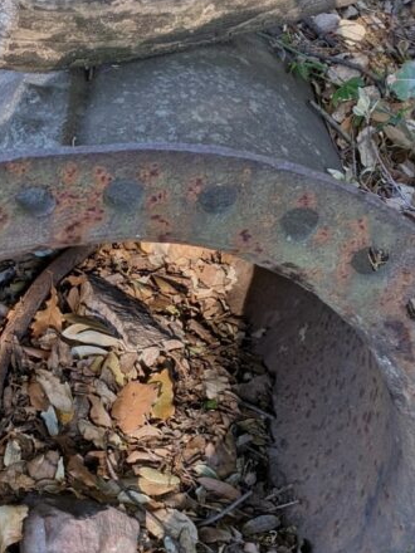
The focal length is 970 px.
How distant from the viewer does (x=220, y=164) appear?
183 cm

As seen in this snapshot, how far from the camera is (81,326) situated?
119 inches

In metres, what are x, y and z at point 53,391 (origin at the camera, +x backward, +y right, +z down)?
(-2.84, -0.46, 0.34)

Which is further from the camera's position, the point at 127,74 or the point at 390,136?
the point at 390,136

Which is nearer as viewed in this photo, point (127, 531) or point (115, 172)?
point (115, 172)

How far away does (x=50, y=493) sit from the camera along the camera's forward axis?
104 inches

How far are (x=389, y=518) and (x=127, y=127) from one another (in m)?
1.13

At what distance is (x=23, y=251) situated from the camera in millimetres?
1929

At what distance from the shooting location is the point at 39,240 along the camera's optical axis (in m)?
1.90

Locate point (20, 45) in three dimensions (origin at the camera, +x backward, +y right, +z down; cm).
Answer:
(-194, -38, -46)

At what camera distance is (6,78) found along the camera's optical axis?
7.33 ft

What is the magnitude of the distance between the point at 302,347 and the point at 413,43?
3.37 ft

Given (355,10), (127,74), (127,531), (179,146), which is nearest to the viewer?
(179,146)

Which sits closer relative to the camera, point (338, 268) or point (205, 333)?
point (338, 268)

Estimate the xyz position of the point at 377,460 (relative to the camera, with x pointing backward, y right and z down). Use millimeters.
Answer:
(-2485, 427, 466)

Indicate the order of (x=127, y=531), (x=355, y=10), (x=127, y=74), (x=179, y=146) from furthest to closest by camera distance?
1. (x=355, y=10)
2. (x=127, y=531)
3. (x=127, y=74)
4. (x=179, y=146)

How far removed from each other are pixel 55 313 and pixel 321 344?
82 cm

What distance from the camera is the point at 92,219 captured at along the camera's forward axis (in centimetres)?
188

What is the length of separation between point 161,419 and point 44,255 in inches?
25.9

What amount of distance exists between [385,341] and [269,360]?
3.62 ft

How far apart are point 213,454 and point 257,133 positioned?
1.17 meters

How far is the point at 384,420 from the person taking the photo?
2.50 m

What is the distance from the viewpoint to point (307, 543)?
269cm
